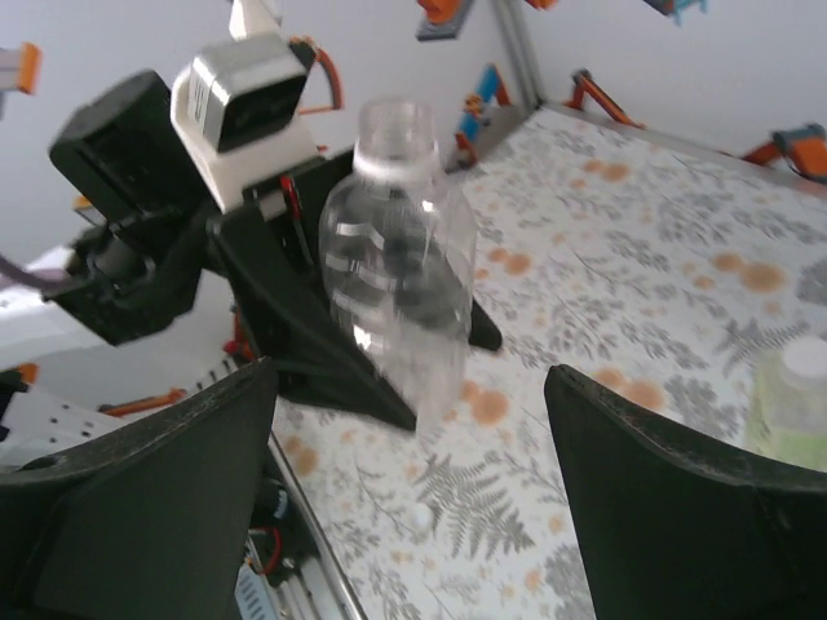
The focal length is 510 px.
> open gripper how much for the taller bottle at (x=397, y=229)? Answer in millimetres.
64 mm
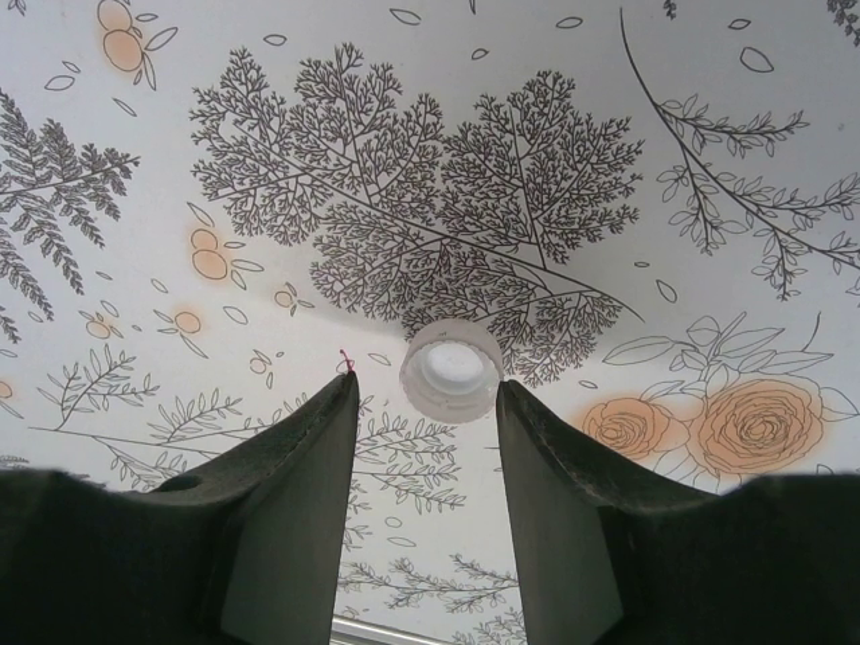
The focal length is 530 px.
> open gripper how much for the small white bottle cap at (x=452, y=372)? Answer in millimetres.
29 mm
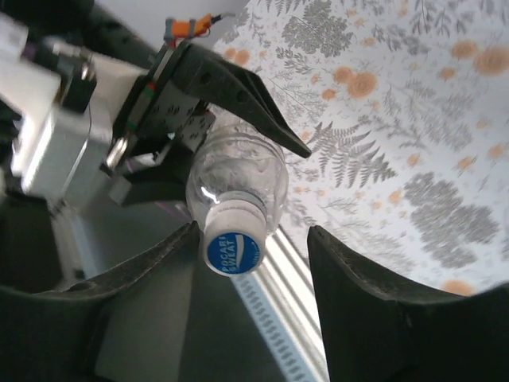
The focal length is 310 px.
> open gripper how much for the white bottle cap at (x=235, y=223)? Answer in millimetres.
28 mm
